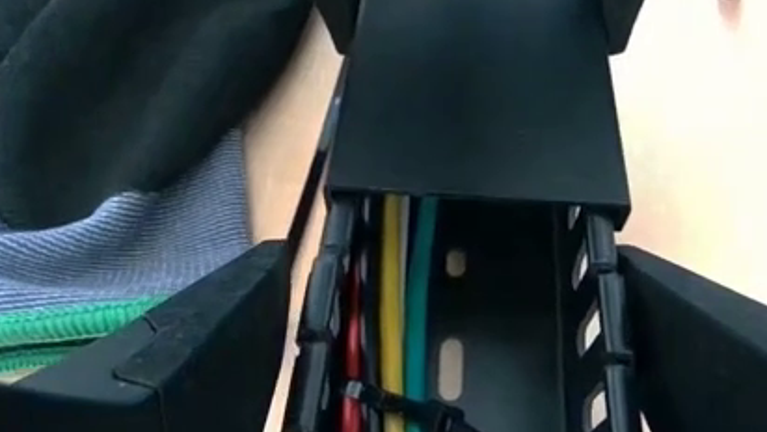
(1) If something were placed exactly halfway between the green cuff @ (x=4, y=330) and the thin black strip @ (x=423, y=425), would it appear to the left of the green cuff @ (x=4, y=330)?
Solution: no
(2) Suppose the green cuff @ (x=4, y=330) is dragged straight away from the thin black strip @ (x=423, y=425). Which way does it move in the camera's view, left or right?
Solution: left
